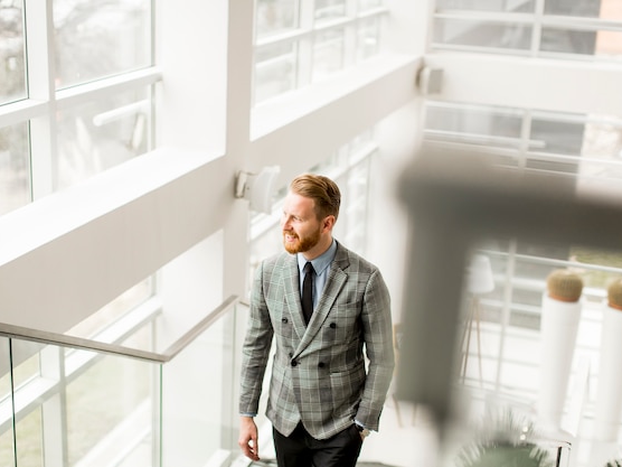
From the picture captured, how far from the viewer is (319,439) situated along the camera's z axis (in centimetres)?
361

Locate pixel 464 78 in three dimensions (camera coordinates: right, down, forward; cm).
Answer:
(212, -213, 1333)

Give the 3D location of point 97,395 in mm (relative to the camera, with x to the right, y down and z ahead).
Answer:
(-855, 651, 3881)

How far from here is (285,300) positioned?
138 inches

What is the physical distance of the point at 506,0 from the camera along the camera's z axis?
44.7 feet

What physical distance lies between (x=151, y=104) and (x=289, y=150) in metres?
1.83

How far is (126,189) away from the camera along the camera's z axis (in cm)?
589

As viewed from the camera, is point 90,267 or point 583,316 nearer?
point 90,267

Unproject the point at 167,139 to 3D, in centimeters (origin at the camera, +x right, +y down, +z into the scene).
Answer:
(-105, -69, 706)

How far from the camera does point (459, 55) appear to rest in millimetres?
13331

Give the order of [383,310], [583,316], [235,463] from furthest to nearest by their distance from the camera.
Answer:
[583,316] → [235,463] → [383,310]

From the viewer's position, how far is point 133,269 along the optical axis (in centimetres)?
581

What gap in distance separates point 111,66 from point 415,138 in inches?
318

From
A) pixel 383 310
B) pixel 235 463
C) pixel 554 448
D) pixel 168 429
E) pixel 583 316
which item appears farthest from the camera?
pixel 583 316

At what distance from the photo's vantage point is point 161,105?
7026 millimetres

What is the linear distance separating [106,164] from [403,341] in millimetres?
3369

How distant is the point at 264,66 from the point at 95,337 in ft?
11.3

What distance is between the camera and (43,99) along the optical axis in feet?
18.0

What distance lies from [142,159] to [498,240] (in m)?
4.21

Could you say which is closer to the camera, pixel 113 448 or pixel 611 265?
pixel 113 448

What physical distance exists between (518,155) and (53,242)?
1075 centimetres

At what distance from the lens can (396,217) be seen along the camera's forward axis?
13755 millimetres

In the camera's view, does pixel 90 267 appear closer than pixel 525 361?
Yes
